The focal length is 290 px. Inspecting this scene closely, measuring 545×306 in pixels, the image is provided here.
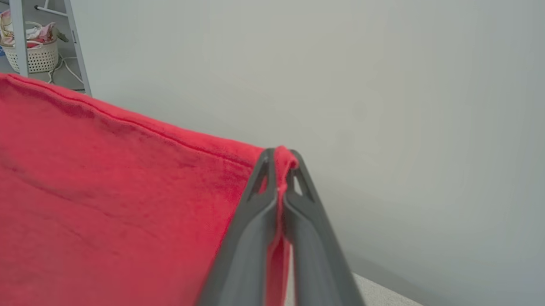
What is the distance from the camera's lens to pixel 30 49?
4.195ft

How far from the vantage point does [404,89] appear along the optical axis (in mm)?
410

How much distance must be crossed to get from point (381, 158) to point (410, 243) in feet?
0.617

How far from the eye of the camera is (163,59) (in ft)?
1.996

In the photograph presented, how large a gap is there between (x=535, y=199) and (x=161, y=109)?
0.732 m

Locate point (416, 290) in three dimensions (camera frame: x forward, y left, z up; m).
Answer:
(0.609, -0.293, -0.280)

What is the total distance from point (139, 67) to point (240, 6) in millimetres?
330

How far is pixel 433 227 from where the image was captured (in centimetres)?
51.2

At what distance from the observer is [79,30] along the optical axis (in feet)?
2.263

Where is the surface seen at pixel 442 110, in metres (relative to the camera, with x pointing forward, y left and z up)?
(0.401, -0.238, 0.060)

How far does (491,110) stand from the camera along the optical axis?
374mm

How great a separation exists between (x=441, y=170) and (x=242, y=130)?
36.8cm

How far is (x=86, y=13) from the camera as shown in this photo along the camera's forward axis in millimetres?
648

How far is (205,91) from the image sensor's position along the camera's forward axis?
1.958 feet

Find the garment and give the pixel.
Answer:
[69, 185]

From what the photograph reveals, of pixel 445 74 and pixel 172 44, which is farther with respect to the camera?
pixel 172 44

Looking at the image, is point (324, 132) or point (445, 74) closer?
point (445, 74)

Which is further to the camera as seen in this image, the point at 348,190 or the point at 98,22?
the point at 98,22

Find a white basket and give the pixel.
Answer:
(31, 50)
